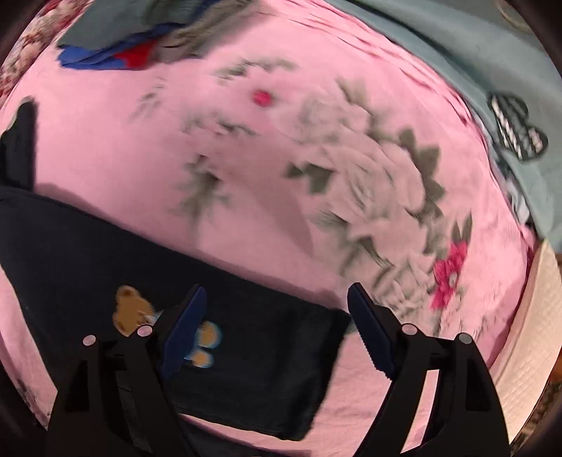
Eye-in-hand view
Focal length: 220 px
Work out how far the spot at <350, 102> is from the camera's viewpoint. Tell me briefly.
Approximately 16.6 centimetres.
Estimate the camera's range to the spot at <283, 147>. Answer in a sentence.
The spot at <283, 147> sits about 15.6 centimetres away.
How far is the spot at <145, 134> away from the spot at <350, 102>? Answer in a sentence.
It's about 18.4 centimetres.
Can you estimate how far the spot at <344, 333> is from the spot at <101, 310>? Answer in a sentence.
My estimate is 18.9 centimetres.
